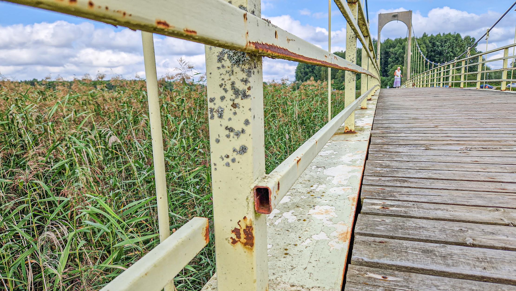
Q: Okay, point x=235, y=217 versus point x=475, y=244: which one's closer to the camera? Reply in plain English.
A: Point x=235, y=217 is nearer the lens.
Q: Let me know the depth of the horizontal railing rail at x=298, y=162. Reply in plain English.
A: Roughly 6.2 feet.
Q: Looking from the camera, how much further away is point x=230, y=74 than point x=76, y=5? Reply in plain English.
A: Point x=230, y=74 is 1.2 feet farther back.
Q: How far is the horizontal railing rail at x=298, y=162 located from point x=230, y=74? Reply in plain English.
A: Somewhere around 1.8 feet.
